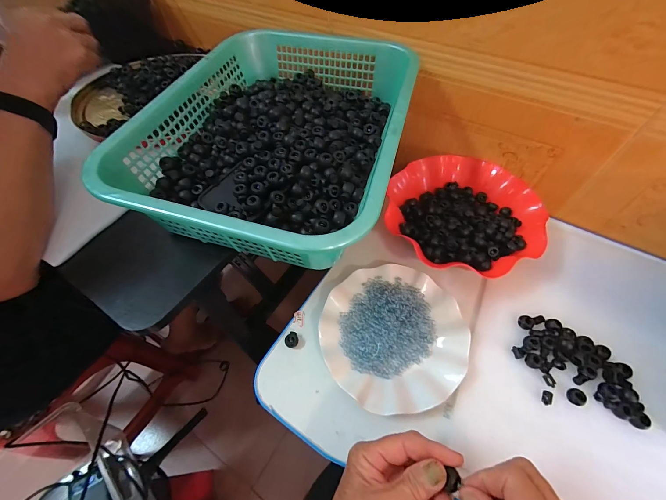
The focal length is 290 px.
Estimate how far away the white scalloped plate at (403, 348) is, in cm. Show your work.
Edge pixels: (318, 337), (471, 337)
True span ≈ 19.7 cm
Span in the image = 471 - 318 = 153 px
Distance = focal length × true span / span in the image = 290 × 19.7 / 153 = 37.3 cm
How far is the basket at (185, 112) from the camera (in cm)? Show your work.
Edge pixels: (95, 148), (377, 222)
True span ≈ 38.7 cm
Span in the image = √((377 - 95)² + (222 - 148)²) = 292 px
Distance = focal length × true span / span in the image = 290 × 38.7 / 292 = 38.4 cm
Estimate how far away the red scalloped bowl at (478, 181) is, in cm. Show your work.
Edge pixels: (383, 216), (549, 216)
True span ≈ 25.7 cm
Span in the image = 549 - 383 = 166 px
Distance = focal length × true span / span in the image = 290 × 25.7 / 166 = 44.9 cm
